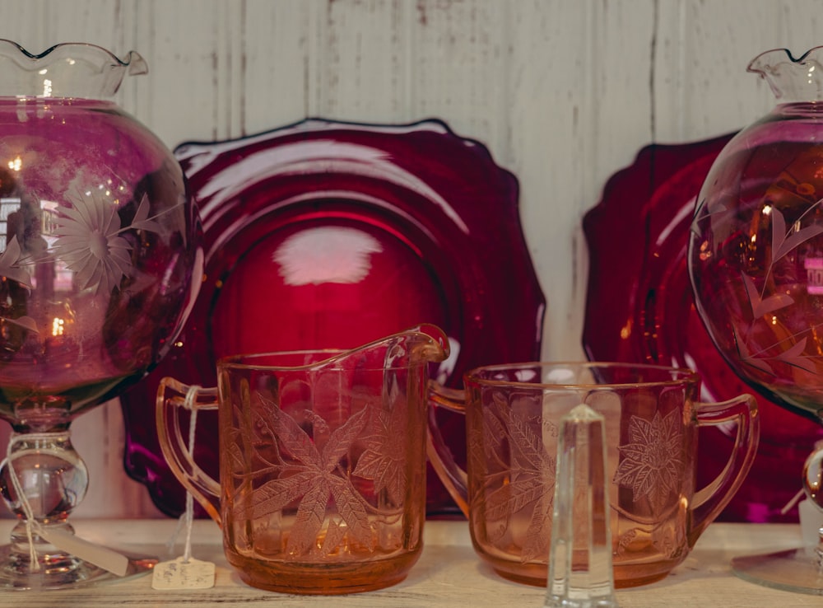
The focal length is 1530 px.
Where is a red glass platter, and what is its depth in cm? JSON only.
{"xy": [345, 264], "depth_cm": 72.6}
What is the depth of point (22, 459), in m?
0.627
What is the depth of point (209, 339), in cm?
72.8
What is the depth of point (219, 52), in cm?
74.1
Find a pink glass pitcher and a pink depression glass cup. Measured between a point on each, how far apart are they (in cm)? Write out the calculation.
Pink glass pitcher: pixel (315, 461), depth: about 59.7 cm
Pink depression glass cup: pixel (631, 464), depth: about 60.1 cm
Difference across the image: about 12.4 cm
Depth difference = 60.1 - 59.7 = 0.4 cm
Straight-line distance = sqrt(difference across the image^2 + depth difference^2) = sqrt(12.4^2 + 0.4^2) = 12.4 cm
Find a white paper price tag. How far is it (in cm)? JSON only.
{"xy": [183, 574], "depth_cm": 62.1}
